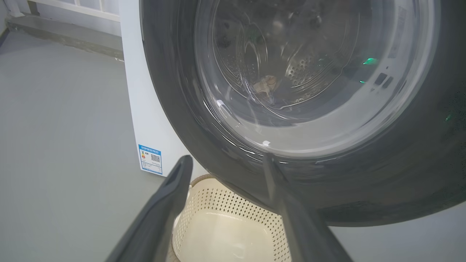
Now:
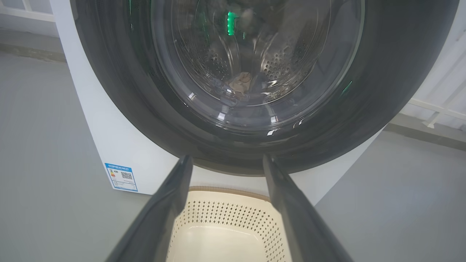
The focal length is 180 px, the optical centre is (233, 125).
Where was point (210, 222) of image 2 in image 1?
[224, 211]
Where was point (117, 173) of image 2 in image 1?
[147, 155]
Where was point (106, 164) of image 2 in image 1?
[139, 146]
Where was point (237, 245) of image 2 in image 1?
[247, 236]
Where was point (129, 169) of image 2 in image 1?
[159, 153]
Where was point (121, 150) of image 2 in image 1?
[155, 134]
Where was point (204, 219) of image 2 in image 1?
[218, 208]
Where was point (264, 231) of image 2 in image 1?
[274, 227]
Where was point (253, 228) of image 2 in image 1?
[264, 222]
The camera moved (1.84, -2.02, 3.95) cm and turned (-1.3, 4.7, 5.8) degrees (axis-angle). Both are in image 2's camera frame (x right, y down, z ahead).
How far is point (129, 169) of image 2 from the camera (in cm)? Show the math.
In image 1: (159, 153)
Lens distortion: small
Without the rotation = (159, 153) rotated by (1.3, -4.7, -5.8) degrees = (145, 158)
Shift in x = 145 - 129 = 16 px
Pixels from centre = 145 - 233 = -88 px
Depth = (focal length · move right - pixels from centre · move ahead) / shift = (180 · 1.84 - (-88) · 3.95) / 16 = (331.2 - (-347.6)) / 16 = 678.8 / 16 = 42.4 cm
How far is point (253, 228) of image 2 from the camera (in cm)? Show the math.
In image 1: (264, 222)
Lens distortion: small
Without the rotation = (264, 222) rotated by (1.3, -4.7, -5.8) degrees = (258, 213)
Shift in y = 213 - 228 = -15 px
Pixels from centre = 213 - 125 = 88 px
Depth = (focal length · move down - pixels from centre · move ahead) / shift = (180 · (-2.02) - 88 · 3.95) / (-15) = (-363.6 - 347.6) / (-15) = -711.2 / (-15) = 47.4 cm
